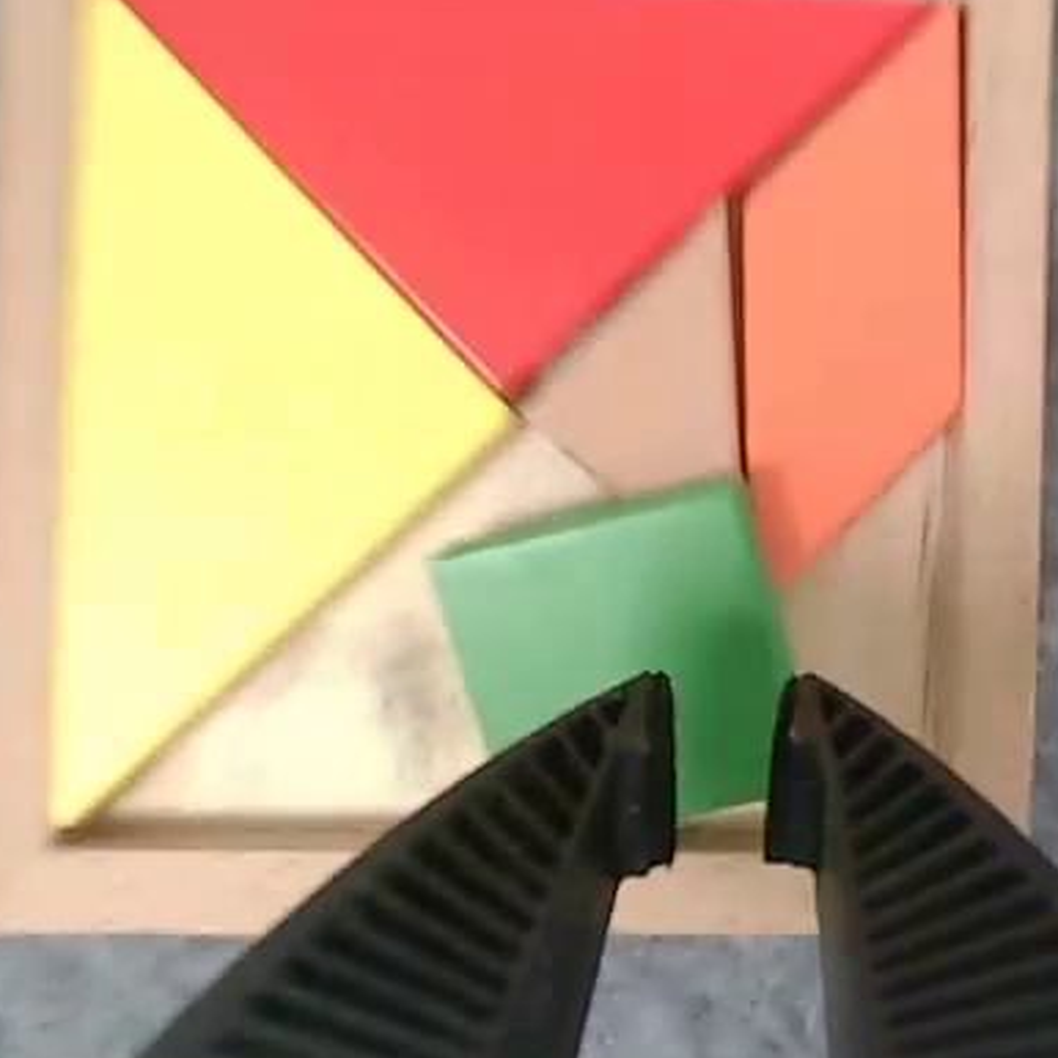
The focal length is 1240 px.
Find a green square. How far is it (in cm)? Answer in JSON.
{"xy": [608, 630], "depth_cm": 14.5}
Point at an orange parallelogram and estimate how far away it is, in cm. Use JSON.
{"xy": [853, 311], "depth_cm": 15.3}
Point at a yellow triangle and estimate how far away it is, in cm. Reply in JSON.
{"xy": [218, 397], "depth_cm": 15.1}
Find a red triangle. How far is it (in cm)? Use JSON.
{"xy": [523, 119], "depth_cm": 15.2}
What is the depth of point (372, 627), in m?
0.153
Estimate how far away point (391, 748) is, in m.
0.154
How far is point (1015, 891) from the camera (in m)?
0.096
